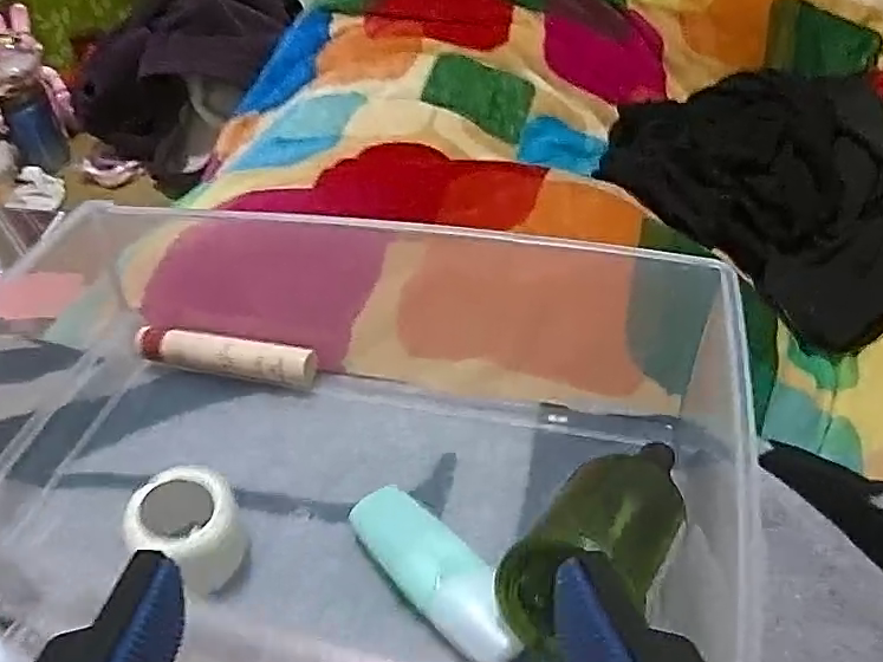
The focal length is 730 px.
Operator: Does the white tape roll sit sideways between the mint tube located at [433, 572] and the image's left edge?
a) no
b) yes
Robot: b
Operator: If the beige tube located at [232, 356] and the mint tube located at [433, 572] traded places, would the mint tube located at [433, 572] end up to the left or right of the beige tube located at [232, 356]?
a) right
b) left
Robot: b
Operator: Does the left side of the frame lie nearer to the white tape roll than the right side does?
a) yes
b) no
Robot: a
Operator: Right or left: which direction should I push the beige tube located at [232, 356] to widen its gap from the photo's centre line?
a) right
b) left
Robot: b
